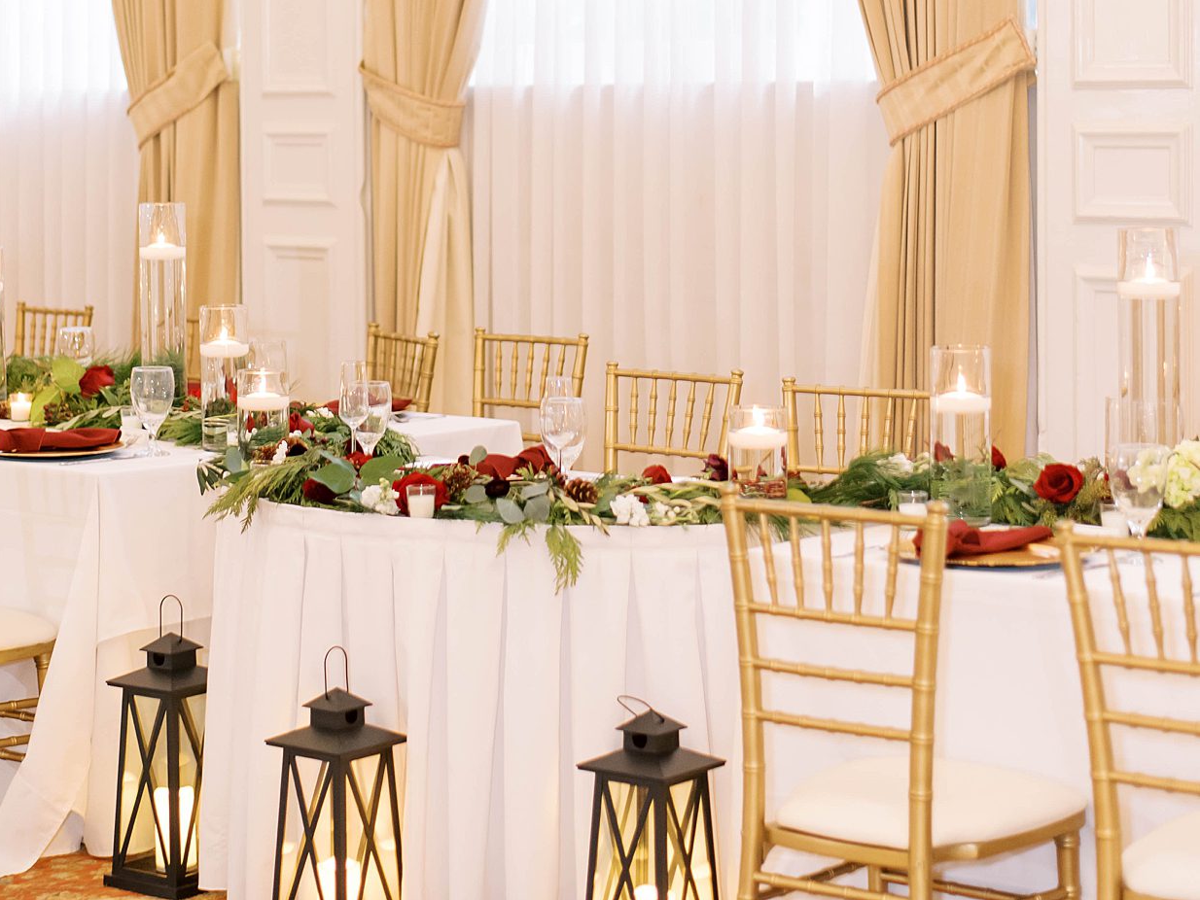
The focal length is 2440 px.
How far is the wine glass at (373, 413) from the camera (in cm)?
496.1
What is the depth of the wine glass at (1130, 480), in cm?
410.9
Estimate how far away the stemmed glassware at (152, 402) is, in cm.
558.2
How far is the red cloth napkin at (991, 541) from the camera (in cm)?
414.5
